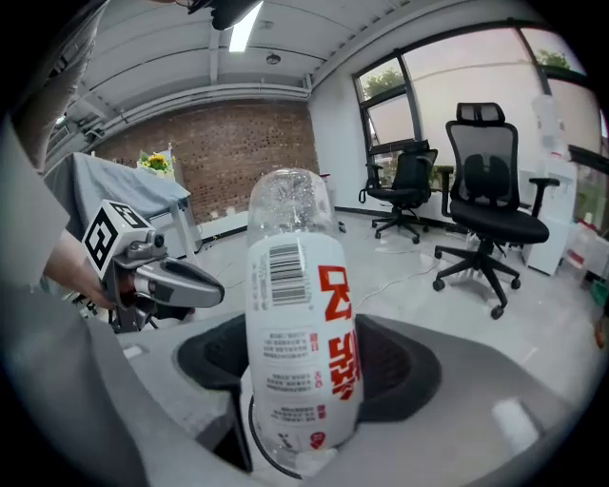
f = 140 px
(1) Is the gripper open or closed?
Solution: The gripper's jaws are apart, with a bottle between them.
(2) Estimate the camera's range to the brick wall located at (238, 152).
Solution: 2.22 metres
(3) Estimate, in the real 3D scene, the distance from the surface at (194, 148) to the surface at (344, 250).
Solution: 2.91 metres
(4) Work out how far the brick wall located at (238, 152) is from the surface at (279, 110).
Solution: 1.26 metres
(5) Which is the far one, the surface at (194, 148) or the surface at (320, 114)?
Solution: the surface at (320, 114)
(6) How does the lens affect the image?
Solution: The wide fisheye lens bends straight lines and leaves dark corners.
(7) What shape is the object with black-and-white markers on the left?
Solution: A cube
